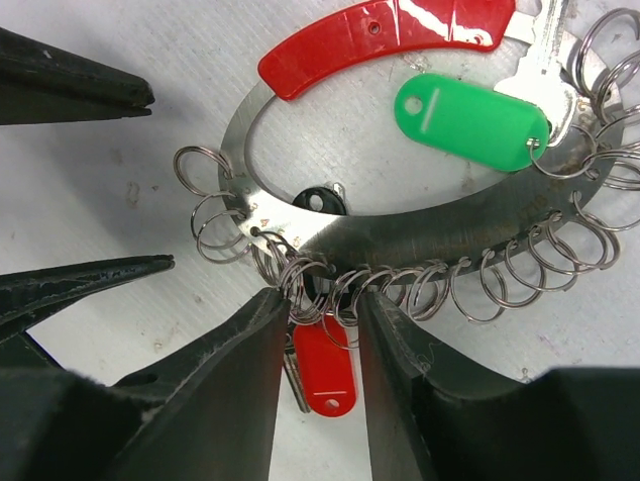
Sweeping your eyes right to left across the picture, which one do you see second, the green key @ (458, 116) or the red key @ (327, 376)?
the red key

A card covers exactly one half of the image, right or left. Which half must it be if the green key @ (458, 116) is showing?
left

